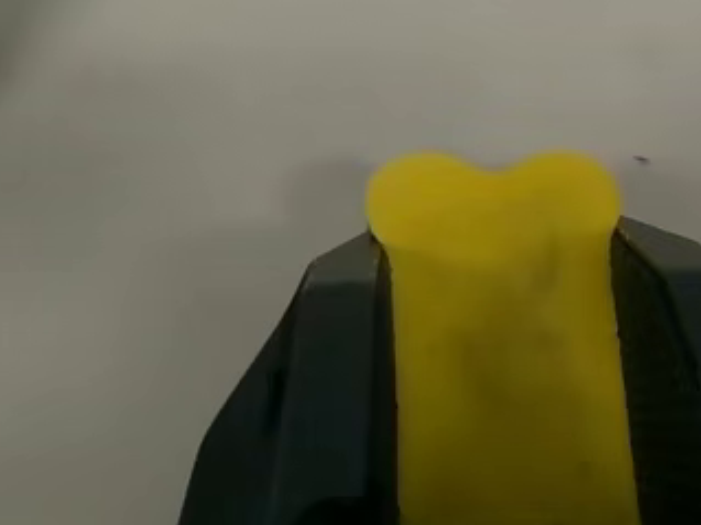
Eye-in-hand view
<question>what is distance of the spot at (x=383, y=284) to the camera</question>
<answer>0.09 metres</answer>
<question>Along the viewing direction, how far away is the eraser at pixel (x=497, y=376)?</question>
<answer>0.09 metres</answer>
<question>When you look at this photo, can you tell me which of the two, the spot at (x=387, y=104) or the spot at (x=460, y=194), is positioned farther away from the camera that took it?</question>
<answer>the spot at (x=387, y=104)</answer>
